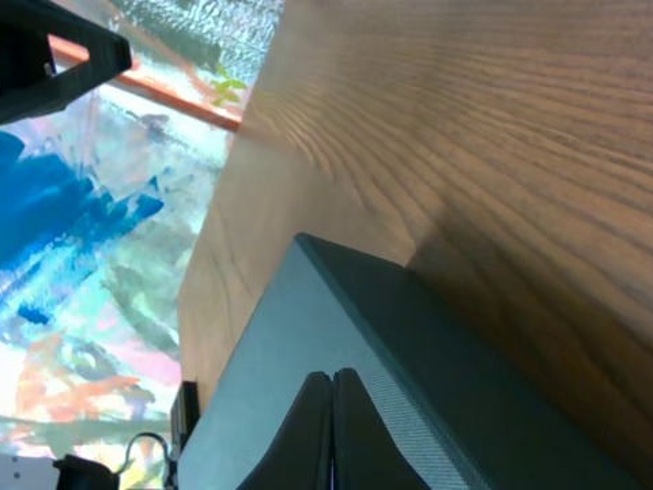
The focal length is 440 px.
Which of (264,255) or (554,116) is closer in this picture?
(554,116)

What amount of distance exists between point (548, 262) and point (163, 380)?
1.070 meters

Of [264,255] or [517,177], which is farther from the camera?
[264,255]

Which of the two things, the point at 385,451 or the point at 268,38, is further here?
the point at 268,38

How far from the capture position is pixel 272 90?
0.721 metres

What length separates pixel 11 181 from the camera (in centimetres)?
81.7

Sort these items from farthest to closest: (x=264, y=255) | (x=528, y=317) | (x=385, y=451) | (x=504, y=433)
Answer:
1. (x=264, y=255)
2. (x=528, y=317)
3. (x=504, y=433)
4. (x=385, y=451)

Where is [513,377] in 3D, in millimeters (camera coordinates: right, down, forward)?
(82, 58, 192)

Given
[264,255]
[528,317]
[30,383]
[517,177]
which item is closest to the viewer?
[528,317]

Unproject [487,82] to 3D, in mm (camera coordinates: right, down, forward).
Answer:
(99, -100, 270)

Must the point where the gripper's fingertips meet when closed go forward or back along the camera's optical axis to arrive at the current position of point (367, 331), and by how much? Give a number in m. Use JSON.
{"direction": "forward", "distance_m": 0.078}

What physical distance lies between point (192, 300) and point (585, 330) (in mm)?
760

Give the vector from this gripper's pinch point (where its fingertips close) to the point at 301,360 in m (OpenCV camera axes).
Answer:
(-0.011, 0.018, 0.108)

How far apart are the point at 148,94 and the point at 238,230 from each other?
14.75 inches

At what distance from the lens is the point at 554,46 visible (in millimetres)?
231

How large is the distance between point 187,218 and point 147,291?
195mm

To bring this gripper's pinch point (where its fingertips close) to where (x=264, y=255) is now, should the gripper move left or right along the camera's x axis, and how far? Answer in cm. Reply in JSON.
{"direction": "left", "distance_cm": 7.6}

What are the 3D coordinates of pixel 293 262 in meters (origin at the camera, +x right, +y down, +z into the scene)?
(-0.018, 0.009, 0.244)

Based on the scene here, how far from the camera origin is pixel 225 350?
0.587 m

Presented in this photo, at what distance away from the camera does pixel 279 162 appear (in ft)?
1.921

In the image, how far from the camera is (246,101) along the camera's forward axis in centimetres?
89.5

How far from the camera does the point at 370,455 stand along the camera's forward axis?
0.063 meters

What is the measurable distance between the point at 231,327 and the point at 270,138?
280mm

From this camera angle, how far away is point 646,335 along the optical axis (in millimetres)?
160

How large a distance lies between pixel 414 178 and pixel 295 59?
1.381ft

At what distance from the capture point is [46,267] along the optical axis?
2.950 ft

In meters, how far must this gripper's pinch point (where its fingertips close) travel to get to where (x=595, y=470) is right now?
0.109
